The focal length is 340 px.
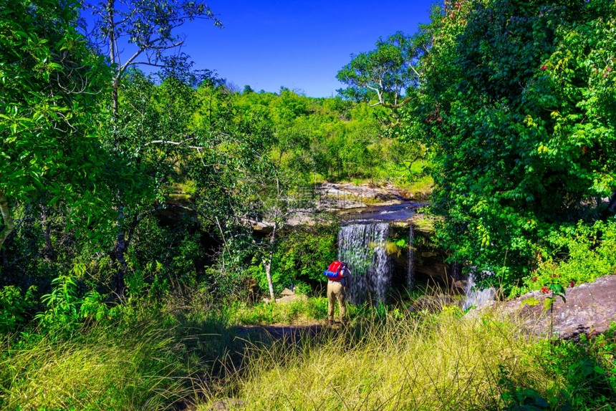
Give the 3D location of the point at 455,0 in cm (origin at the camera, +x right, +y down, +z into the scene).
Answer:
(383, -532, 889)

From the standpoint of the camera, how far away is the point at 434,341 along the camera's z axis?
11.7ft

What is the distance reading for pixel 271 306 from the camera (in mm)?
8852

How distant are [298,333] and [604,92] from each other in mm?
6437

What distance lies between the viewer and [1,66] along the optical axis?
8.48ft

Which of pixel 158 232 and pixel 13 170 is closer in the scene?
pixel 13 170

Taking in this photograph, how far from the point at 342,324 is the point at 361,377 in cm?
326

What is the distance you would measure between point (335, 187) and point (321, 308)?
634 inches

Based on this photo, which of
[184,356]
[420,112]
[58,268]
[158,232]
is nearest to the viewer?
[184,356]

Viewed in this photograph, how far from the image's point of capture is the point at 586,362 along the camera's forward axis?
8.39ft

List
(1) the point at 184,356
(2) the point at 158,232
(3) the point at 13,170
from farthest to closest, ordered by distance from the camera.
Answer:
(2) the point at 158,232 → (1) the point at 184,356 → (3) the point at 13,170

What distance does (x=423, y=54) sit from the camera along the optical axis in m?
18.2

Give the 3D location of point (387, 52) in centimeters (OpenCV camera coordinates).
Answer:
(413, -797, 1788)

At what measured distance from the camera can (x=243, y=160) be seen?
5984 mm

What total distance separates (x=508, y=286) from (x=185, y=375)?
609 cm

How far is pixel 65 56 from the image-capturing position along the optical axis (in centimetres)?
330

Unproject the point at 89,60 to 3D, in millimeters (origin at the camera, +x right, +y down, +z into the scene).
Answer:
(-2023, -1341, 3170)

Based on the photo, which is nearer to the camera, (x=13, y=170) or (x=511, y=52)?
(x=13, y=170)

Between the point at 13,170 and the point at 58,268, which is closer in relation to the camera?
the point at 13,170

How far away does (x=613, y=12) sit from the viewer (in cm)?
597

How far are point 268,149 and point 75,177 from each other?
6789mm

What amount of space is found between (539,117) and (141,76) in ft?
25.9

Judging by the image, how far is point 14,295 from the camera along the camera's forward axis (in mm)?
3736
